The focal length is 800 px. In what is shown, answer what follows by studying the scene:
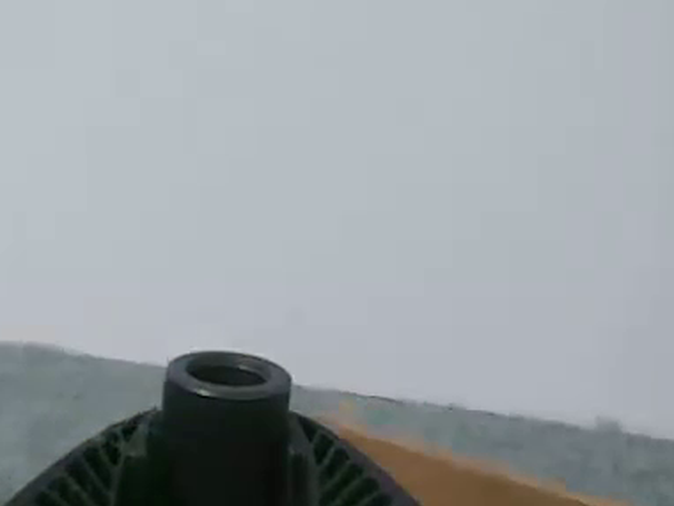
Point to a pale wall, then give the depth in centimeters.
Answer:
(254,75), 39.4 centimeters

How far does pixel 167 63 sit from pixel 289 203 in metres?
0.09

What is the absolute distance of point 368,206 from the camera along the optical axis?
39.8 centimetres

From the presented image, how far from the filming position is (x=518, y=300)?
393mm

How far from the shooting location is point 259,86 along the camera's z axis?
1.294 feet

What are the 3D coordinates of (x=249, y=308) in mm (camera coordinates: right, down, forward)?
(-47, 30, 427)

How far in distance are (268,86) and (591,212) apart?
0.16 meters

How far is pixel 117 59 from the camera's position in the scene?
1.339 ft

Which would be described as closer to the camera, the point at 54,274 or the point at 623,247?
the point at 623,247

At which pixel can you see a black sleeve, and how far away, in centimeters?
(215, 487), 11.1 centimeters

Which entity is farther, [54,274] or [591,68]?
[54,274]

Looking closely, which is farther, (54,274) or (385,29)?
(54,274)

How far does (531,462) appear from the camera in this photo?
37.4cm

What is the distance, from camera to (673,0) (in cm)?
34.6

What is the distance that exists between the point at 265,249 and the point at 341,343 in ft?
0.21

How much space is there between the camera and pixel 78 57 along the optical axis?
413 millimetres

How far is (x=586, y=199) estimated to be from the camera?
374 millimetres

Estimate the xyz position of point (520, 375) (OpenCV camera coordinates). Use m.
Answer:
(0.090, 0.061, 0.403)

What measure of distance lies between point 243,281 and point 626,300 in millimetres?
188
